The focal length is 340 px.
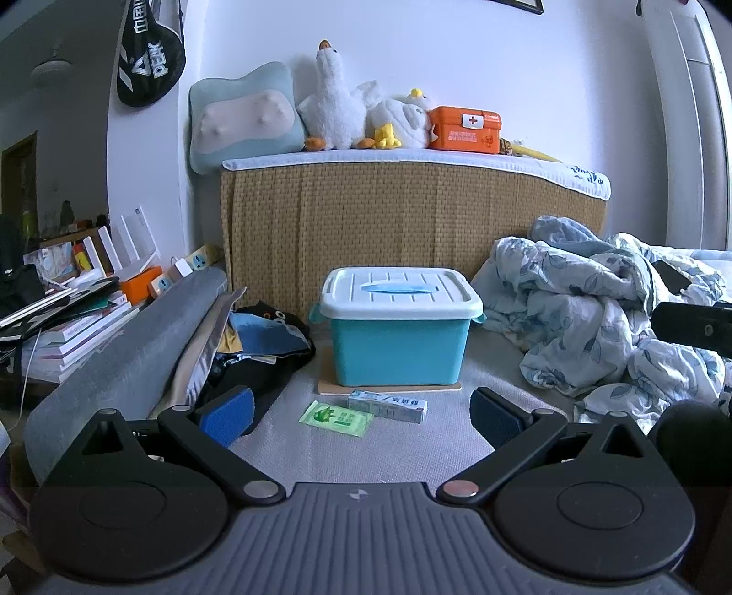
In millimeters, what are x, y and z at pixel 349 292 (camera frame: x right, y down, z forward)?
(-21, -23, 562)

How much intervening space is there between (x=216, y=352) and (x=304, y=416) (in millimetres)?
188

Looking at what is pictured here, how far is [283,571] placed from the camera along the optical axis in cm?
3.9

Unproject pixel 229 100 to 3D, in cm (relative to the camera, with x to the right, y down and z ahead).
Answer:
(-34.2, -53.2, 72.2)

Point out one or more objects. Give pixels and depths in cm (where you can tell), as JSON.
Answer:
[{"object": "white lid", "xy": [400, 288], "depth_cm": 58.1}, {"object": "rumpled floral quilt", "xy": [594, 320], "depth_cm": 49.0}, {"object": "rattan headboard", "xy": [411, 219], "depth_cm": 80.5}, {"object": "thin board", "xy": [389, 389]}]

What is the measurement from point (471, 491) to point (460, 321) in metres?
0.484

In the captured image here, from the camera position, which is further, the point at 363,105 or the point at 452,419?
the point at 363,105

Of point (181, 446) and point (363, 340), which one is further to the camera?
point (363, 340)

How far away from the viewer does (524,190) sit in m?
0.815

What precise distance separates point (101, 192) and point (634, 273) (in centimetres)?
257.8

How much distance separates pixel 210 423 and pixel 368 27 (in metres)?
1.086

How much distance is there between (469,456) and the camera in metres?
0.412

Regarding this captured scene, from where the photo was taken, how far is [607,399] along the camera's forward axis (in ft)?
1.367

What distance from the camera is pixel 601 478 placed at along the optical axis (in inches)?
2.10

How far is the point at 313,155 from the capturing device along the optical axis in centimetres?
74.5

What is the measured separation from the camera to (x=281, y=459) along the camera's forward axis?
41.0 centimetres

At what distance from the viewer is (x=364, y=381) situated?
56.9 cm

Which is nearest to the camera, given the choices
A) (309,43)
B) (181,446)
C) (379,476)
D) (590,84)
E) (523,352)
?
(181,446)
